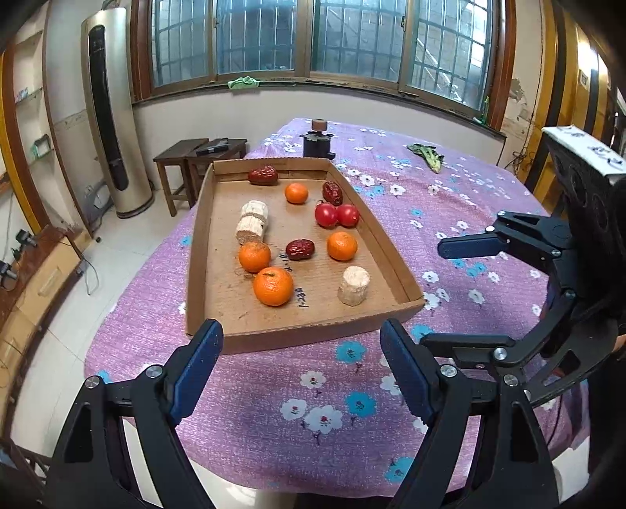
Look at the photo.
I wonder if the surface at (x=333, y=217) is further away from the camera than the surface at (x=478, y=253). Return a boolean. true
what's the real distance the surface at (x=138, y=124) to the surface at (x=478, y=253)
Give it in centimetres. Just the number. 225.0
What's the distance to the surface at (x=138, y=124) from the camera position, in centimetres? Just the number. 143.9
I'd like the distance from the camera to the surface at (x=182, y=333). Give it in centimetres. Just the number. 19.2
Compute the depth of the surface at (x=182, y=161) in camera coordinates. Give it in centimetres. Just the number. 126.3
Which of the surface at (x=332, y=330) and the surface at (x=264, y=164) is at the greater distance from the camera? surface at (x=264, y=164)
Determine the distance from the surface at (x=182, y=333) to the surface at (x=182, y=161). Give it in centimetres. Just the number. 139.5
